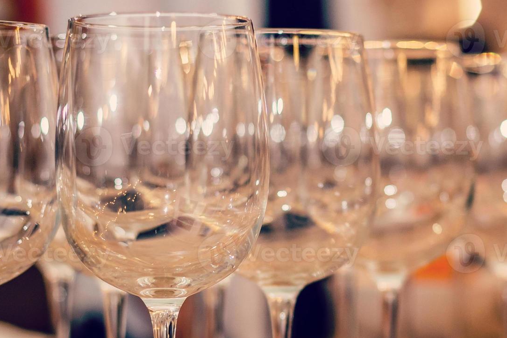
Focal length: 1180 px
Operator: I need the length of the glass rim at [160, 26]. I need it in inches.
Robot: around 2.9in
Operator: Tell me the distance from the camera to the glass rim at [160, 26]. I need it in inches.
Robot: around 18.6in
